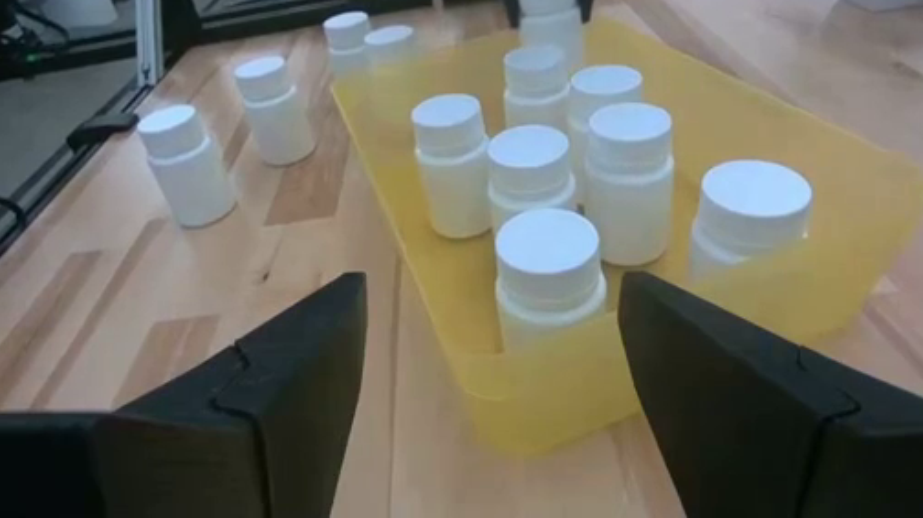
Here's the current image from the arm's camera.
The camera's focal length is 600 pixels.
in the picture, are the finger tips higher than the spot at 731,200 No.
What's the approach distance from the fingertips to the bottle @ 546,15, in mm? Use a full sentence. To be level with the bottle @ 546,15, the gripper must still advance 274 mm.
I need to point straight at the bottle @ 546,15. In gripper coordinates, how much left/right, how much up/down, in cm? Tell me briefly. You'd move 5 cm right and 3 cm up.
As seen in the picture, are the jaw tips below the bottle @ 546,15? Yes.
